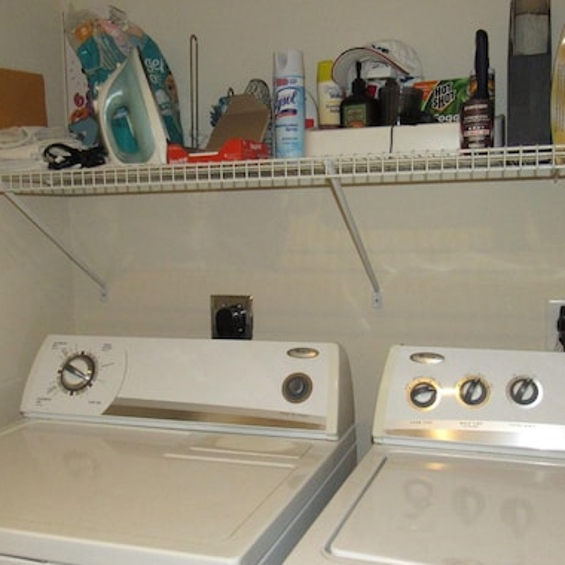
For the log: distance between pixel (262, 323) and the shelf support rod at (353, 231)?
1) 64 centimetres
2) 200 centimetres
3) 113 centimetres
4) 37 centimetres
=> 4
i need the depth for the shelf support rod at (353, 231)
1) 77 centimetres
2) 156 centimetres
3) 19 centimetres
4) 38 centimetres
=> 2
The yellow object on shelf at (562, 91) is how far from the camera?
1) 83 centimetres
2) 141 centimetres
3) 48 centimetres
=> 2
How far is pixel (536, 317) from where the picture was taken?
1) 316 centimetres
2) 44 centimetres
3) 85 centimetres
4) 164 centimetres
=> 4
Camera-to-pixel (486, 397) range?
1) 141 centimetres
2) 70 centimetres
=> 1
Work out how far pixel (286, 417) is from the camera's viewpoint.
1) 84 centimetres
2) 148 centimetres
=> 2
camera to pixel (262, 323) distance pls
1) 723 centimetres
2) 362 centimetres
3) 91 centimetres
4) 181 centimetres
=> 4
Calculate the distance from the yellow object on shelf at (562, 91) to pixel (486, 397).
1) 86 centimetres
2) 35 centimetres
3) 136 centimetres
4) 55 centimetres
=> 4
